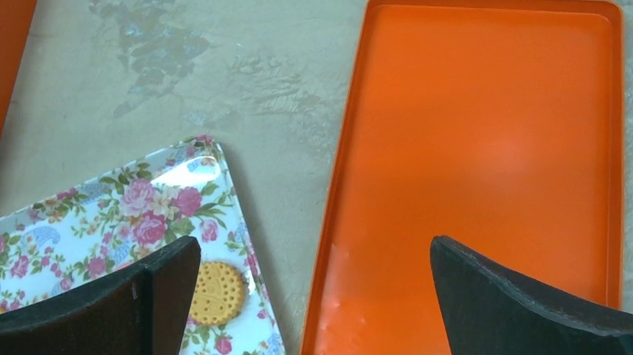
Prompt: Which direction, right or left, do you sweep the yellow patterned cookie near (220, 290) to get it farther from the gripper, as the camera sees it?
Response: left

Prompt: Taking the gripper as zero, is the yellow patterned cookie's sideways error toward the camera's right or left?
Response: left

